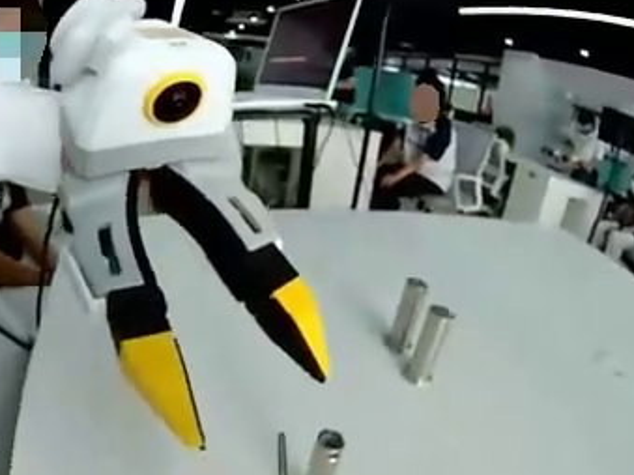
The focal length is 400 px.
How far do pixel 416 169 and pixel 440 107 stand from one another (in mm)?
416

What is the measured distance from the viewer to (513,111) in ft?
16.747

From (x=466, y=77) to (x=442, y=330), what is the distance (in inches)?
242.85

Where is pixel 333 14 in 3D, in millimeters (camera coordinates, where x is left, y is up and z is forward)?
(-47, 450, 706)

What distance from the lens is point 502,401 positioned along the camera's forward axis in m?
0.289

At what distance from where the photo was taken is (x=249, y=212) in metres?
0.198

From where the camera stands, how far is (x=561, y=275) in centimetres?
61.5

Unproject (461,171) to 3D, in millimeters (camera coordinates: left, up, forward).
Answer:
(-958, 473, 2526)

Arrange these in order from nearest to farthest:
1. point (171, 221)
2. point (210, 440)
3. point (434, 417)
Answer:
point (210, 440), point (434, 417), point (171, 221)

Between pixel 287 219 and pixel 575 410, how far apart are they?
0.460 meters

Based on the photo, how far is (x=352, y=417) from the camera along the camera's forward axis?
25.2 cm

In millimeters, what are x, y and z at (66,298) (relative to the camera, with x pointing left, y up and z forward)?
(243, -50, 330)

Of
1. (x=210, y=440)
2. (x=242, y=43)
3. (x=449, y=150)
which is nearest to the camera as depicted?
(x=210, y=440)

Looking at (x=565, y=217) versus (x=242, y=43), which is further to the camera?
(x=242, y=43)

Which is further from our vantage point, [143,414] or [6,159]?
[143,414]

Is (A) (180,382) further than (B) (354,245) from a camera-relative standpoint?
No

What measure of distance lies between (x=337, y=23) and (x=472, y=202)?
2.052 m

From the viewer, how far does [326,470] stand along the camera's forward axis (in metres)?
0.157

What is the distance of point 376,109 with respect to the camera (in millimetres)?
1863

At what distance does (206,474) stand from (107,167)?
173 millimetres

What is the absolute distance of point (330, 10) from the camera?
0.716 meters

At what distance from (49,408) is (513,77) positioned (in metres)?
6.366

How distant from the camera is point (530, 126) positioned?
490.5 centimetres
